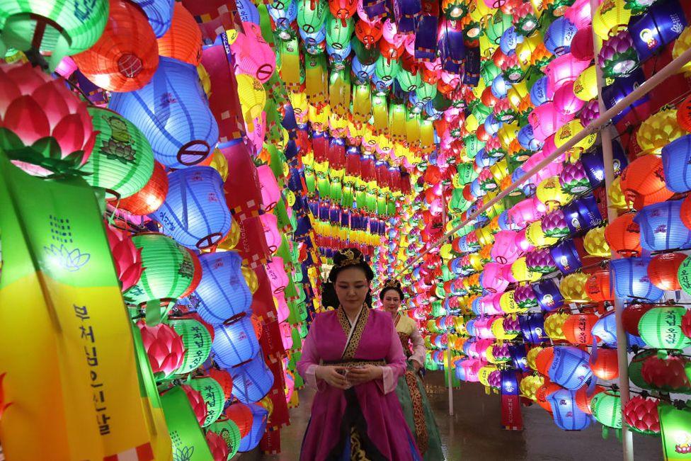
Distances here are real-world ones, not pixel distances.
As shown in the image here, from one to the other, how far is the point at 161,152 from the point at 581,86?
3318 millimetres

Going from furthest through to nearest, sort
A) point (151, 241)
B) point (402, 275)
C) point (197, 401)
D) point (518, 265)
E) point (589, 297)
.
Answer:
1. point (402, 275)
2. point (518, 265)
3. point (589, 297)
4. point (197, 401)
5. point (151, 241)

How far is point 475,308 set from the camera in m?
6.56

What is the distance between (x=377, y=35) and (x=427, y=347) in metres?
7.72

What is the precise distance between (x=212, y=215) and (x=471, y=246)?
5123 mm

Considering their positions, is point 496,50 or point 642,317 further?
point 496,50

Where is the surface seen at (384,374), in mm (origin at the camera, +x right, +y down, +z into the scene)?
(183, 683, 2129)

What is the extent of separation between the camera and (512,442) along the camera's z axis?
194 inches

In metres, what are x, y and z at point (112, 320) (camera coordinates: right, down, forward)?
(-0.57, 0.22, 1.10)

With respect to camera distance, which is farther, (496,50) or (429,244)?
(429,244)

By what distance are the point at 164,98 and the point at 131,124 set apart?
0.37m

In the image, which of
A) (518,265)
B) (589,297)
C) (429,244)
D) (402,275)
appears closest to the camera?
(589,297)

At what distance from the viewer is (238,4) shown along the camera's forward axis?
3277 mm

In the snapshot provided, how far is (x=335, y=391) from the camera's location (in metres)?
2.18

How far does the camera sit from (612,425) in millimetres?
3410

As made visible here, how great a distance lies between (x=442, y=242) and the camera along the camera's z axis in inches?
311

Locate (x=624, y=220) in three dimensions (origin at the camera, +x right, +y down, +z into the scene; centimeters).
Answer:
(194, -7, 311)

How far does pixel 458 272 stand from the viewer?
7.35 meters

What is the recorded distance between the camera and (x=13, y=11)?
1095 mm

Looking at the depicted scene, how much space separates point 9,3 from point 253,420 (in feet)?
9.42

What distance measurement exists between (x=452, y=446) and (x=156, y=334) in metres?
4.09

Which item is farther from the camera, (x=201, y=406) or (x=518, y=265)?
(x=518, y=265)

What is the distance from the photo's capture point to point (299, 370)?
92.5 inches
